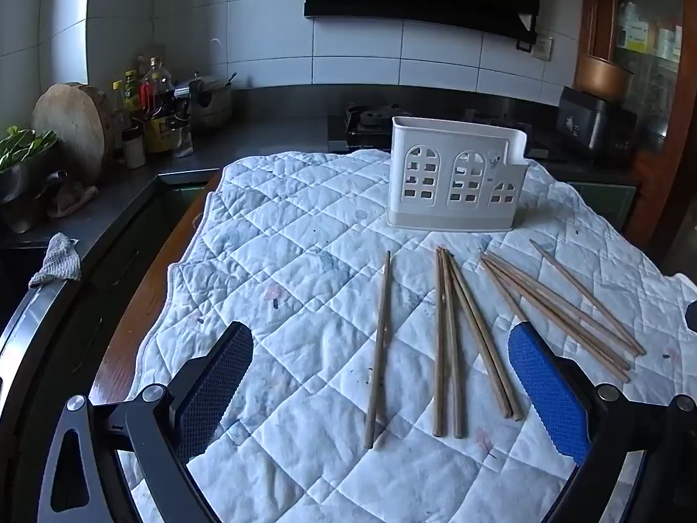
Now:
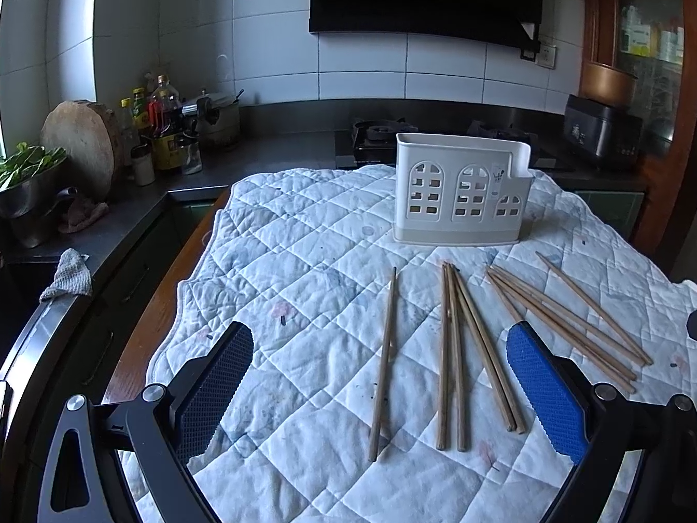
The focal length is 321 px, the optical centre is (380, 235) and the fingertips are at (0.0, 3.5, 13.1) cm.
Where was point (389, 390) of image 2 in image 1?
[385, 376]
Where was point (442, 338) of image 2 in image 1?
[437, 323]
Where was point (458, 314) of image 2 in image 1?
[453, 300]
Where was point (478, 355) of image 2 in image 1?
[474, 341]
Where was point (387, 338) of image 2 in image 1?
[382, 322]
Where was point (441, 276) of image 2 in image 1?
[435, 261]
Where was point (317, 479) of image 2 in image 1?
[312, 467]
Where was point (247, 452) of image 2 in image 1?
[240, 439]
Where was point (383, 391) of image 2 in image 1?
[379, 376]
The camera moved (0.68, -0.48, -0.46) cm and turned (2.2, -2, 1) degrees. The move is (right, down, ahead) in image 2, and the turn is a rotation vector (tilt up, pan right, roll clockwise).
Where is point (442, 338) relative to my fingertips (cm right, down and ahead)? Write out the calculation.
In image 1: (437, 323)
Lens distortion: small
Corrected for the turn = (437, 323) rotated by (-2.2, 2, -1) degrees = (451, 336)
Shift in x = 451 − 442 = 9 px, too small to triangulate
Estimated depth ≈ 29.1 cm
Right of the camera ≈ 5.8 cm
Down from the camera ≈ 9.8 cm
Offset = (right, down, depth) − fingertips = (5.8, 9.8, 29.1) − (0.0, 3.5, 13.1) = (5.8, 6.3, 16.0) cm
Between the fingers? no
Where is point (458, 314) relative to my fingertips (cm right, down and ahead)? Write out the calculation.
In image 1: (453, 300)
Lens distortion: small
Corrected for the turn = (453, 300) rotated by (-2.2, 2, -1) degrees = (467, 312)
Shift in x = 467 − 458 = 9 px, too small to triangulate
Estimated depth ≈ 32.7 cm
Right of the camera ≈ 8.3 cm
Down from the camera ≈ 8.5 cm
Offset = (right, down, depth) − fingertips = (8.3, 8.5, 32.7) − (0.0, 3.5, 13.1) = (8.3, 5.0, 19.6) cm
Between the fingers? no
